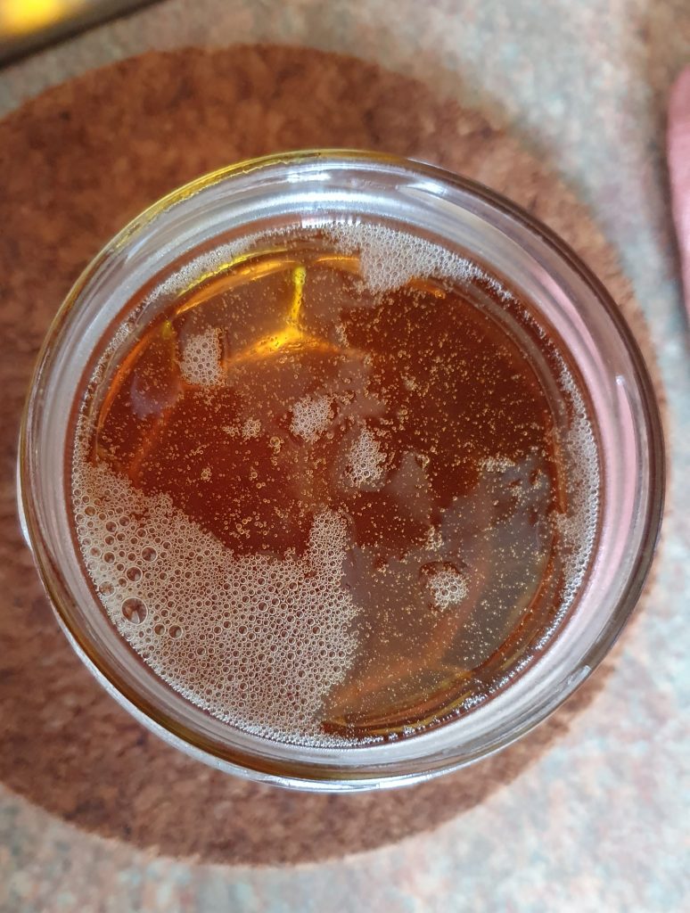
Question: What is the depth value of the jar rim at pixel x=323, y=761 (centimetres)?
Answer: 16.6 cm

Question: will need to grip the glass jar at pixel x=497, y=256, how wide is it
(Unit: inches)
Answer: 3.1 in

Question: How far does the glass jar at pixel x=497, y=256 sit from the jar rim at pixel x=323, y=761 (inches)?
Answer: 2.7 in

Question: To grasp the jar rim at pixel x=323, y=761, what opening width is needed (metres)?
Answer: 0.077 m

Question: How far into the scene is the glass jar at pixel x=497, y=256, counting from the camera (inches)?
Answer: 6.8 in

